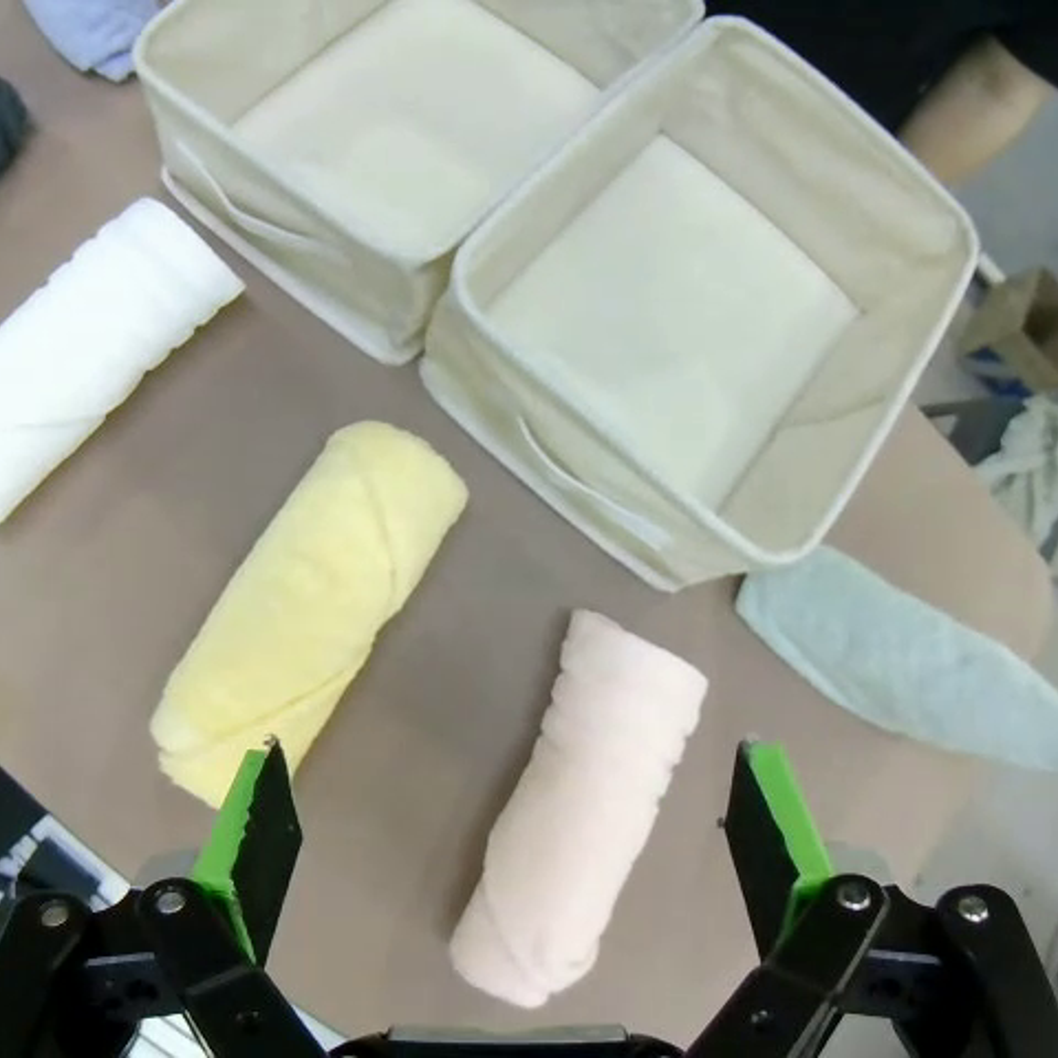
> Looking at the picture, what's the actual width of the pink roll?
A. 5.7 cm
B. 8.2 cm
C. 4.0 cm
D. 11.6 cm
B
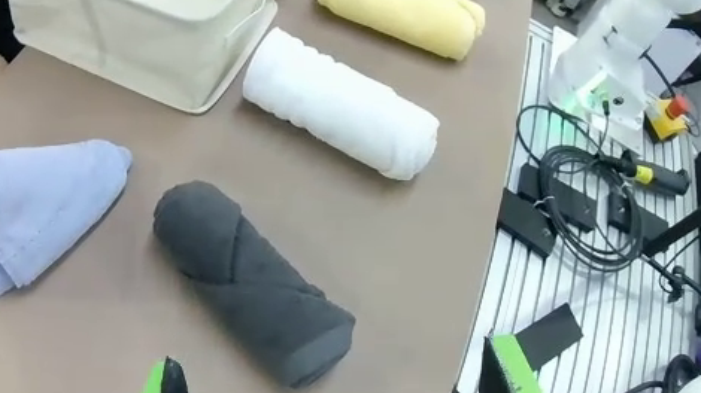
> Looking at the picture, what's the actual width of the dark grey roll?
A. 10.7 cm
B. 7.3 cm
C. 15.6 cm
B
